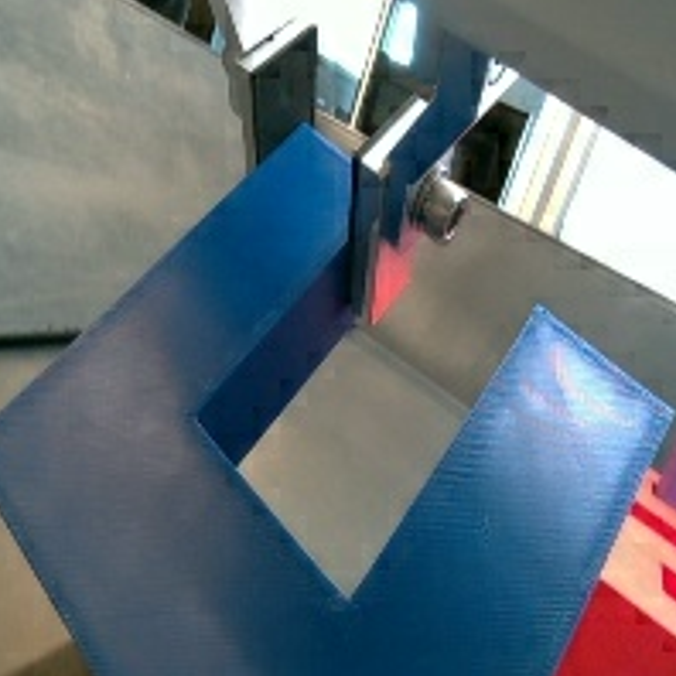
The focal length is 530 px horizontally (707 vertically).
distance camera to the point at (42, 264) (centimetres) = 28.0
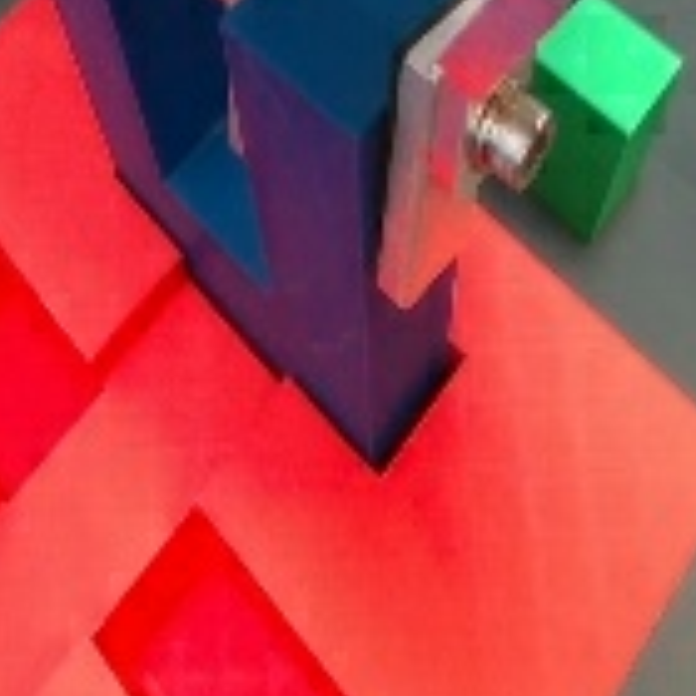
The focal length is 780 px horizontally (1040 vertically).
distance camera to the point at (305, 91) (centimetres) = 12.0
